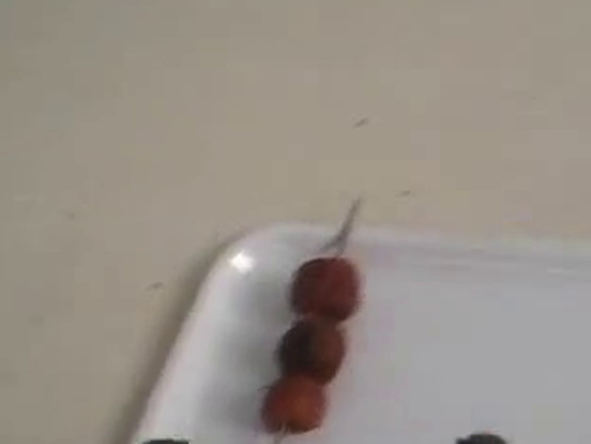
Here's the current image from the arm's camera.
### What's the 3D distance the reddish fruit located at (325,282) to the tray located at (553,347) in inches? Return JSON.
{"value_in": 3.5}

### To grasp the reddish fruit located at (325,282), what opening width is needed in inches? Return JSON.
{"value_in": 1.0}

